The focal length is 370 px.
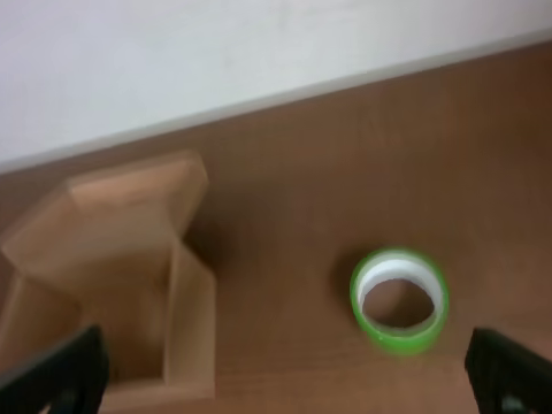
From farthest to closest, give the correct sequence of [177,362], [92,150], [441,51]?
[92,150]
[441,51]
[177,362]

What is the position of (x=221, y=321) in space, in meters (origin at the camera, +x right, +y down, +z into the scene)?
(-0.062, 0.131, 0.431)

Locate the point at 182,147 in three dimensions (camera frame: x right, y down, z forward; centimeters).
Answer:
(-14.7, -9.4, 59.7)

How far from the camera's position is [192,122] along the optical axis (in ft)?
2.05

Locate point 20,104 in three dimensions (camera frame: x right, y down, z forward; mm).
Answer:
(-404, -163, 600)

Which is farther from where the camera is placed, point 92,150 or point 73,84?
point 92,150

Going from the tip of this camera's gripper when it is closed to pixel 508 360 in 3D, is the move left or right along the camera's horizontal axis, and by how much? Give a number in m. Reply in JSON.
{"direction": "right", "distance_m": 0.045}

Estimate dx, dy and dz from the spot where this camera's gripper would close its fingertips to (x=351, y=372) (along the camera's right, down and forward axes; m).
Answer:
(0.072, 0.130, 0.274)

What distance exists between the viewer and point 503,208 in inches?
16.30

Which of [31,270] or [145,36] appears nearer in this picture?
[31,270]

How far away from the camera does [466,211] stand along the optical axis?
1.393 ft

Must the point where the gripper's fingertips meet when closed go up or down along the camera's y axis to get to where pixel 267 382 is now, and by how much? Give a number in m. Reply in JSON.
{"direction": "down", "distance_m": 0.146}

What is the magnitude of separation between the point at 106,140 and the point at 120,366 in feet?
1.28

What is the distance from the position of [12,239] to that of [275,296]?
0.985 feet

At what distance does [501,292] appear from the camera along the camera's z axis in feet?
1.21

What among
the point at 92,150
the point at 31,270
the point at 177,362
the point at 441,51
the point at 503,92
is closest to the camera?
the point at 177,362

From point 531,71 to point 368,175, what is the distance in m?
0.28

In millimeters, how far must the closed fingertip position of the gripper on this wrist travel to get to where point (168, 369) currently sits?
261

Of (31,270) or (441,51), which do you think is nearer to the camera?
(31,270)

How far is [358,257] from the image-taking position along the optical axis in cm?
42.9

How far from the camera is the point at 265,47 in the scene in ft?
1.78

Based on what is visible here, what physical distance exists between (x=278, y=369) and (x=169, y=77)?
1.455ft

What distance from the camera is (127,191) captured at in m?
0.51

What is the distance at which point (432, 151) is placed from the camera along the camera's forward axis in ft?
1.56

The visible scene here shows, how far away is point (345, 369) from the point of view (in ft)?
1.22

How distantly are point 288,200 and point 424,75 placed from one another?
287mm

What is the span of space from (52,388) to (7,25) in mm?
584
